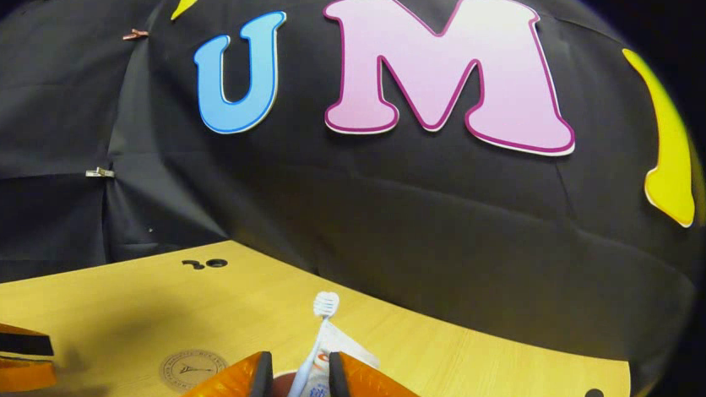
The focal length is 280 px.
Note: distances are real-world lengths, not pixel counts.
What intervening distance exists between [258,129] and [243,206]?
0.763ft

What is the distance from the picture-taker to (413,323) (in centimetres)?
40.5

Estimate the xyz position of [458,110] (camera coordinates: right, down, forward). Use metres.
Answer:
(0.146, -0.136, 0.329)

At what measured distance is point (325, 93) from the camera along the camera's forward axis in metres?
0.418

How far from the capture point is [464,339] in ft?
1.162

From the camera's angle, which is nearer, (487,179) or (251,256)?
(487,179)

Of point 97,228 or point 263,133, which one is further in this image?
point 97,228

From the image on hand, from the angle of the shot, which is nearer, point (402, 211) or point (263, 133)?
point (402, 211)

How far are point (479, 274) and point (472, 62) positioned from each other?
337mm

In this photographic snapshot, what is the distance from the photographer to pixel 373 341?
1.131 feet

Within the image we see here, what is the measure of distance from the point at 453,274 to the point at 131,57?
1.335m

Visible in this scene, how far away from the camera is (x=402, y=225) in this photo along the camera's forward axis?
416mm

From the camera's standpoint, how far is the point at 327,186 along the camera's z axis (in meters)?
0.470

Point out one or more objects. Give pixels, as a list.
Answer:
- toothpaste (322,382)

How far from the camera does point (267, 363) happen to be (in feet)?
0.348

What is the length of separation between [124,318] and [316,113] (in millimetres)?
507

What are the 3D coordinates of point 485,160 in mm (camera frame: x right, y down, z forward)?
(176, -62, 326)

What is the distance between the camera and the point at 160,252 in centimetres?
76.6
